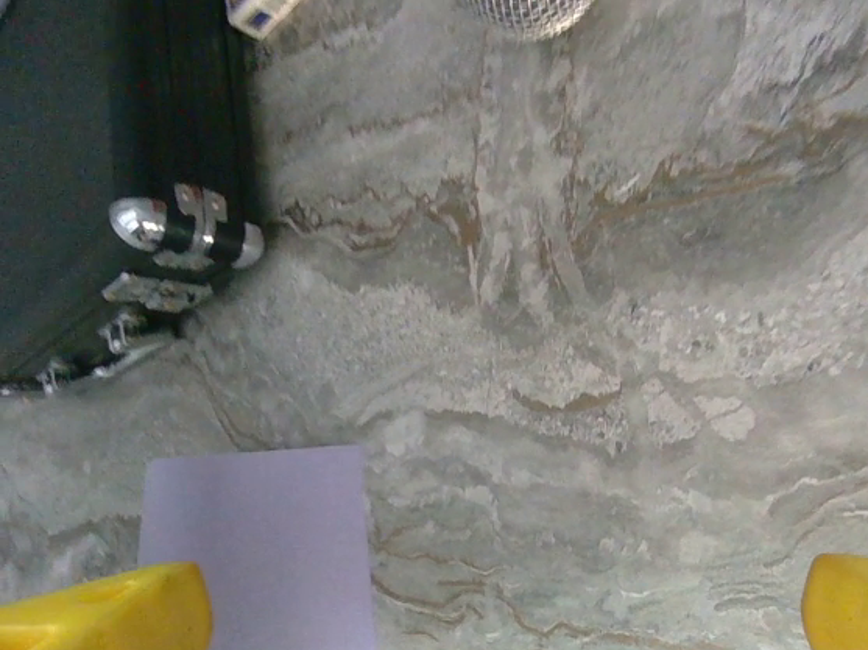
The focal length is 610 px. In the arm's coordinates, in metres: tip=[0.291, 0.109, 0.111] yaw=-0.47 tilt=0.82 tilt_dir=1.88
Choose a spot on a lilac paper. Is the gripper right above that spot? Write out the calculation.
Lilac paper: pixel (271, 522)
Where the gripper would land: (715, 510)
Error right in the image ≈ -0.207 m
Error up in the image ≈ -0.019 m
Image right, in the arm's axes = (cos(yaw), sin(yaw)) = (cos(-0.47), sin(-0.47)) = (0.892, -0.453)
Image up, in the arm's axes = (-sin(yaw), cos(yaw)) = (0.453, 0.892)
Move = error right × image right + error up × image up = -0.207 × (0.892, -0.453) + (-0.019) × (0.453, 0.892) = (-0.193, 0.077) m
New position = tip + move = (0.291, 0.109) + (-0.193, 0.077) = (0.098, 0.186) m
Distance to move = √((-0.193)² + 0.077²) = 0.208 m
Lined up (within 0.02 m)? 0.208 ≥ 0.02, so no
